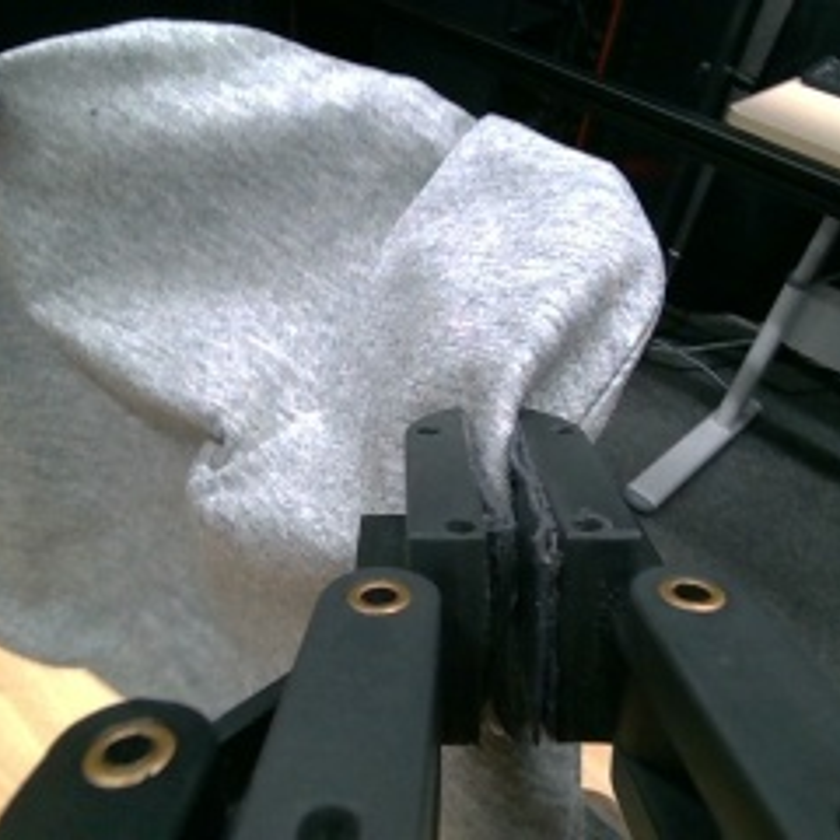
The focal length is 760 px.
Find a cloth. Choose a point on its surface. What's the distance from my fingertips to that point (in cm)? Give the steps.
Where the fingertips would meet: pixel (482, 464), depth ≈ 11.2 cm
Cloth: pixel (257, 260), depth ≈ 17.5 cm
Forward = object depth − fingertip depth = 17.5 − 11.2 = 6.3 cm
Right of the fingertips ≈ -4.7 cm
Down from the fingertips ≈ -4.3 cm
Total distance = √(forward² + right² + down²) = √(6.3² + (-4.7)² + (-4.3)²) = 9.0 cm
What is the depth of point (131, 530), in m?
0.182
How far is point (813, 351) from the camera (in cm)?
149.2
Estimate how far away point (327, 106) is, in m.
0.172
